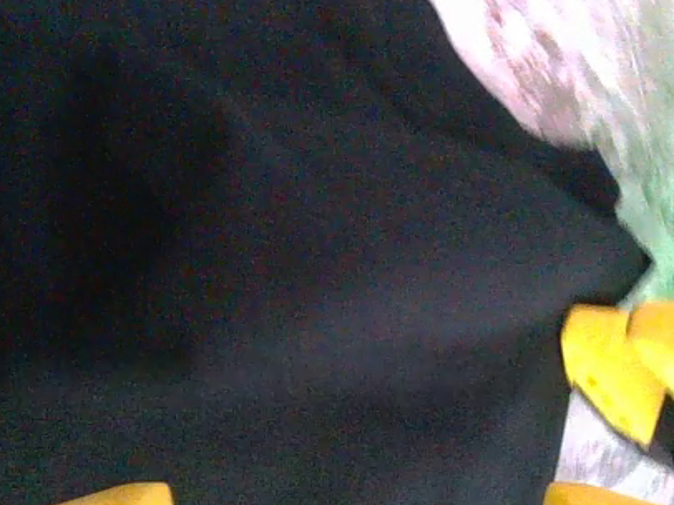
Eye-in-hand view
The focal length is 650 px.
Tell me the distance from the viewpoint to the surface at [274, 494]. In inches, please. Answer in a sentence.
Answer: The surface at [274, 494] lies at roughly 6.9 in from the camera.
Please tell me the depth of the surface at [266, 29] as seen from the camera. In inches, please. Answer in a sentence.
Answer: The estimated depth of the surface at [266, 29] from the camera is 6.1 in.
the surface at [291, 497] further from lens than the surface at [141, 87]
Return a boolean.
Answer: true
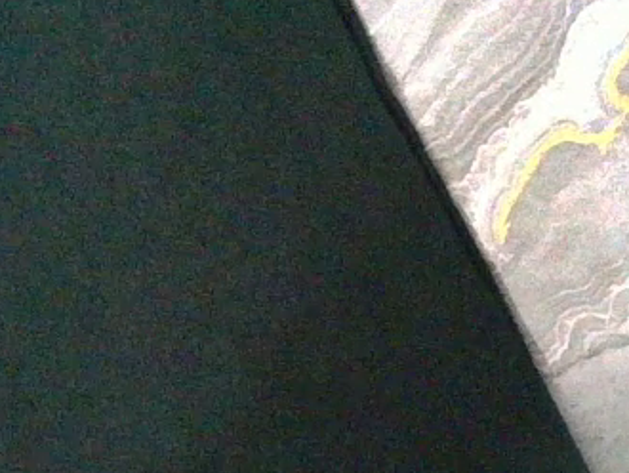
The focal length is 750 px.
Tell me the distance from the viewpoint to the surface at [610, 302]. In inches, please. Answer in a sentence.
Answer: The surface at [610, 302] lies at roughly 5.5 in from the camera.
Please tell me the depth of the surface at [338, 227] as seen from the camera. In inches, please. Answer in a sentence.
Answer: The estimated depth of the surface at [338, 227] from the camera is 6.6 in.
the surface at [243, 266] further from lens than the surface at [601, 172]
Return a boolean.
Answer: true
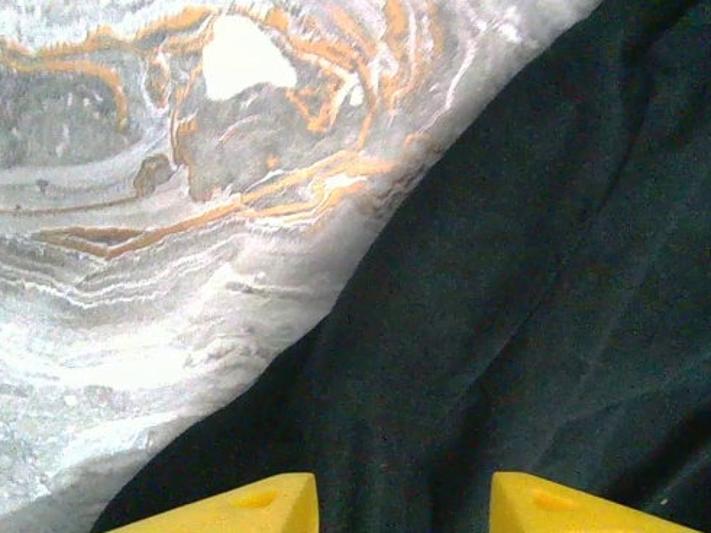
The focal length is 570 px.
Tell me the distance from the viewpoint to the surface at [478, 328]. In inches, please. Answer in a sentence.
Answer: The surface at [478, 328] lies at roughly 6.0 in from the camera.
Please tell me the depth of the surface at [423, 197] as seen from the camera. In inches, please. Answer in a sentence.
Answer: The estimated depth of the surface at [423, 197] from the camera is 6.0 in.
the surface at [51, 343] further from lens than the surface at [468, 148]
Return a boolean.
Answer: false
